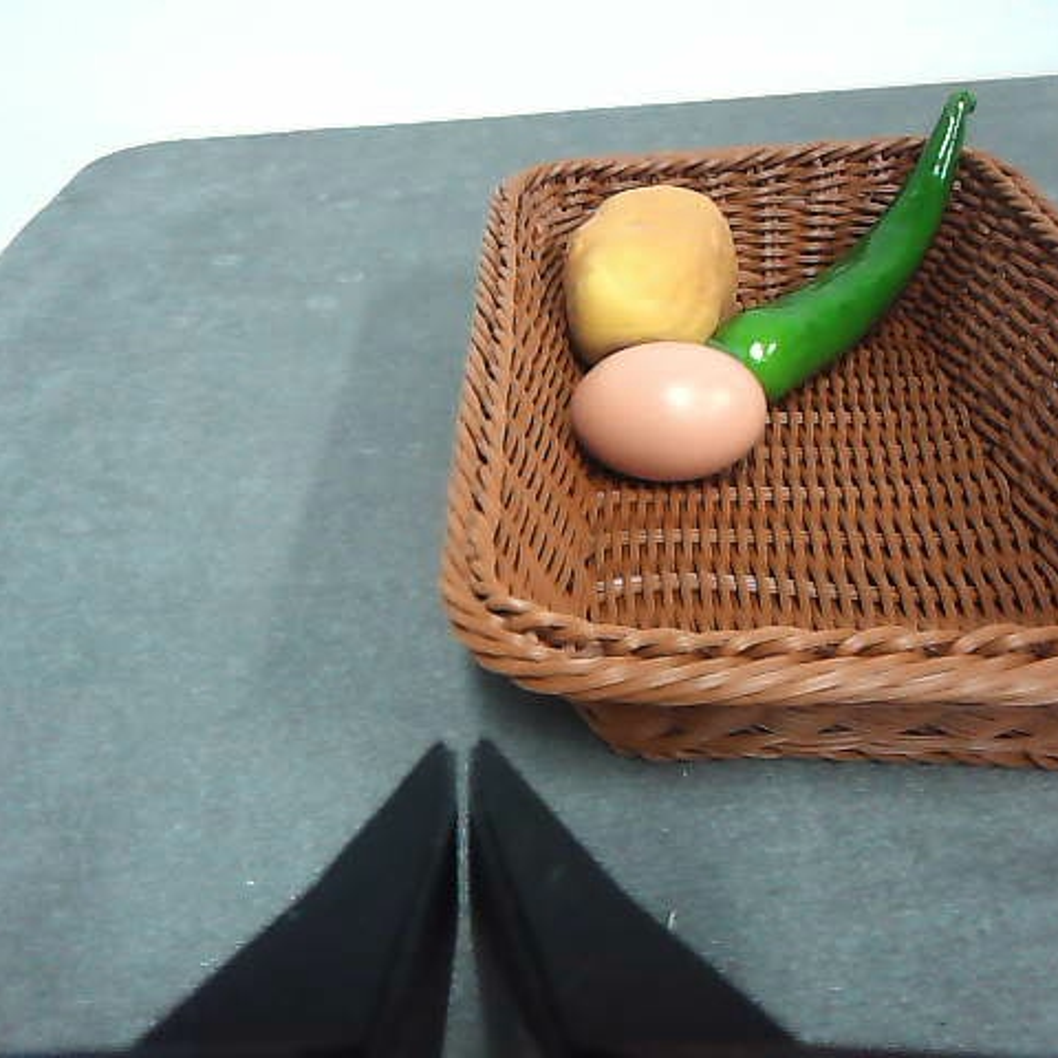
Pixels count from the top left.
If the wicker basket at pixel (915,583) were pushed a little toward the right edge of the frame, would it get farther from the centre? yes
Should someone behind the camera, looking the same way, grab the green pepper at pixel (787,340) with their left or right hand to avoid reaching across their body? right
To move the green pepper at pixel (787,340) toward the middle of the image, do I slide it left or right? left
